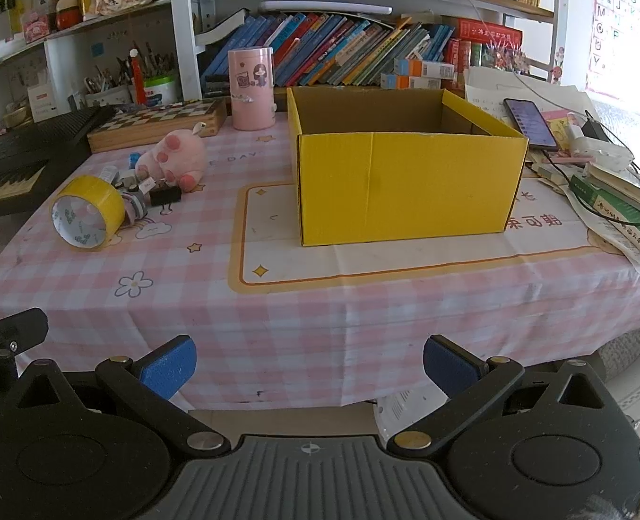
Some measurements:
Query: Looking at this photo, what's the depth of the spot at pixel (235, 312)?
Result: 29.9 centimetres
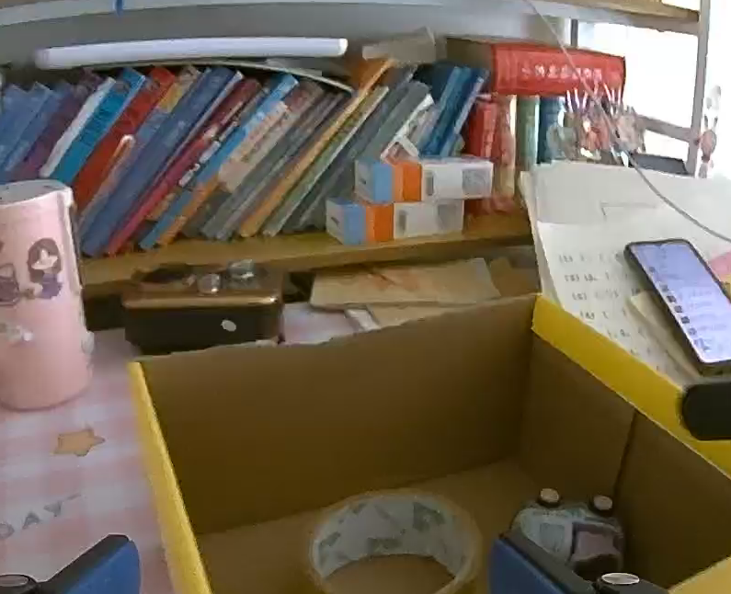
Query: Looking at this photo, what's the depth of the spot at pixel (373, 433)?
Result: 38.3 centimetres
